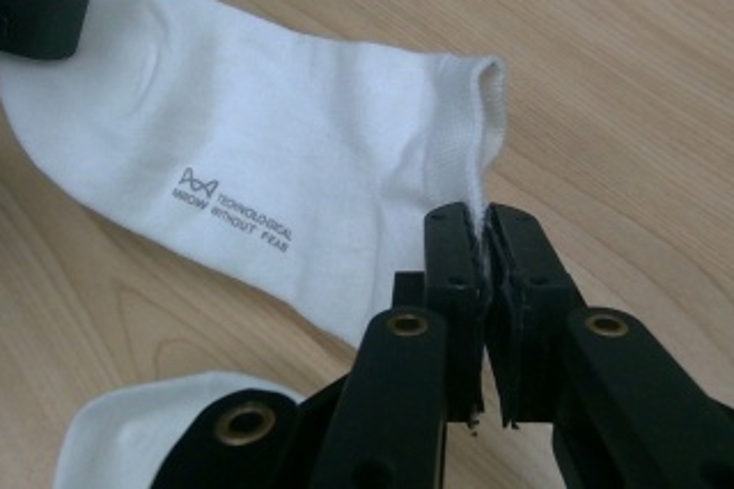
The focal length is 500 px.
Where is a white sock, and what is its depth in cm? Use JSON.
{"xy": [267, 143], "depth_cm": 15.4}
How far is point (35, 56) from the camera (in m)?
0.145
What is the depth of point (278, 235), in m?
0.146
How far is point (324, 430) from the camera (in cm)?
6.2
